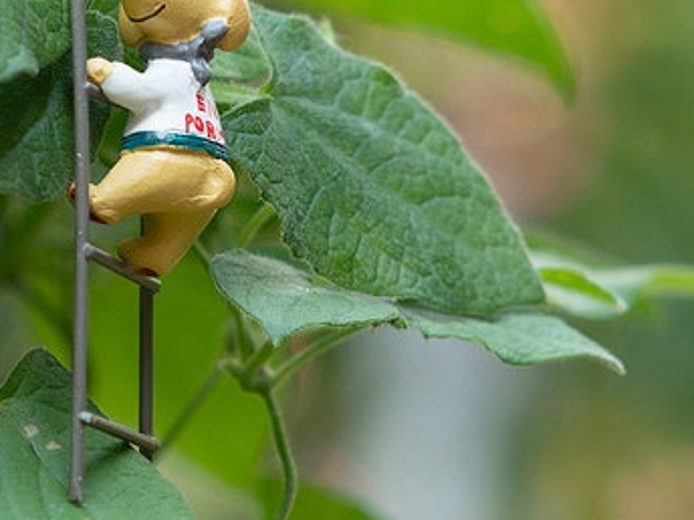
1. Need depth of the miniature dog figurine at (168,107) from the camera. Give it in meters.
Around 0.329m.
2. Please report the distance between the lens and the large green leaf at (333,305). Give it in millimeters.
The depth is 338mm.
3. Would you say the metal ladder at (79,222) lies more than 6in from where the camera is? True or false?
True.
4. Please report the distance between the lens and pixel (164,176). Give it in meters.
Roughly 0.326m.
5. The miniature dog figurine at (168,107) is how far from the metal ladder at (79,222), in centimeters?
About 2.1cm apart.
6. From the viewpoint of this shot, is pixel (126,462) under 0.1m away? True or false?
False.
